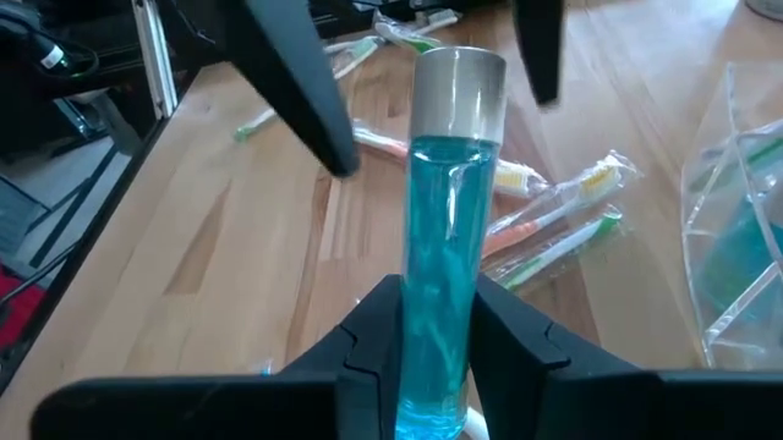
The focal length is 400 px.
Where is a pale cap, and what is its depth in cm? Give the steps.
Location: (461, 75)
Edge pixels: (413, 90), (506, 97)
Size in the image = √((506 − 413)² + (97 − 90)²) = 93 px
True size ≈ 2.1 cm
Depth = focal length × true size / size in the image = 400 × 2.1 / 93 = 9.0 cm
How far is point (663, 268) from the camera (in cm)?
22.7
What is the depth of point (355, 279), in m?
0.272
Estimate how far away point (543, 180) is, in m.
0.279
